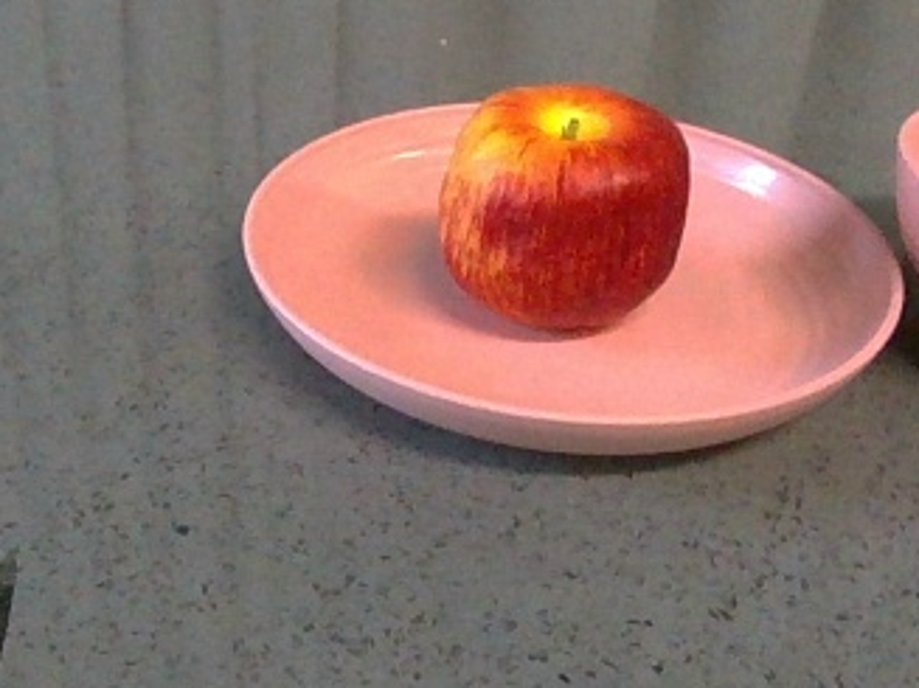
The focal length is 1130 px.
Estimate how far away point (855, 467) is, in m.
0.288
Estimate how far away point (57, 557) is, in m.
0.257
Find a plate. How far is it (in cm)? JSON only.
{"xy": [352, 276], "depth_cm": 35.5}
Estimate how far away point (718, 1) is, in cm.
65.8
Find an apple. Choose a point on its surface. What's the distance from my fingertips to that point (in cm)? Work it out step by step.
Where the fingertips would meet: pixel (446, 502), depth ≈ 10.2 cm
Apple: pixel (563, 206), depth ≈ 29.4 cm
Ahead = object depth − fingertip depth = 29.4 − 10.2 = 19.2 cm
Right of the fingertips ≈ 4.7 cm
Down from the fingertips ≈ -3.7 cm
Straight-line distance = √(ahead² + right² + down²) = √(19.2² + 4.7² + (-3.7)²) = 20.1 cm
